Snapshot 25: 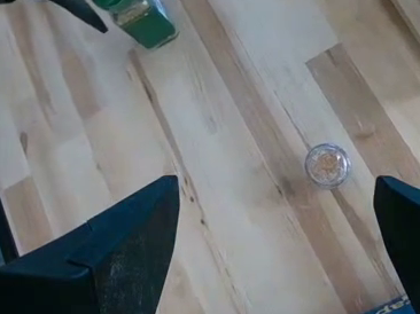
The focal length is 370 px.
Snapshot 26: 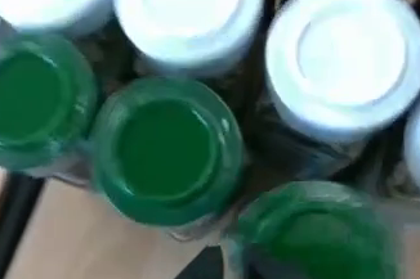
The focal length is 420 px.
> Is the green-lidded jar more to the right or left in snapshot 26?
right
